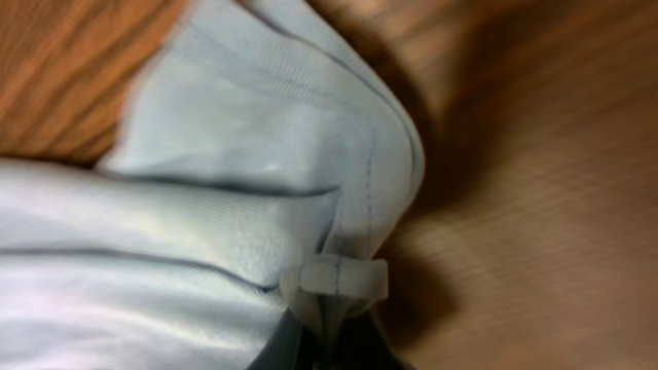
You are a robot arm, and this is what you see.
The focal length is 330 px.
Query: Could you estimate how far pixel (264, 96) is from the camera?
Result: approximately 9.0 cm
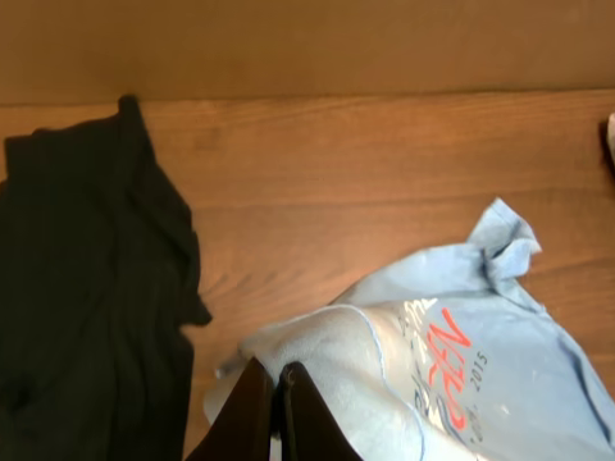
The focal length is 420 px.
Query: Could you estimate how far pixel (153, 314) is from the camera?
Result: approximately 46.0 cm
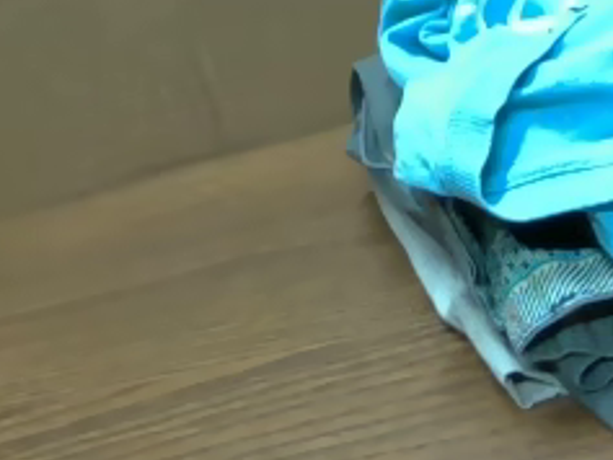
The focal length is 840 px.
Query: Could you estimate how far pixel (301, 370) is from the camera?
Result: approximately 40.4 cm
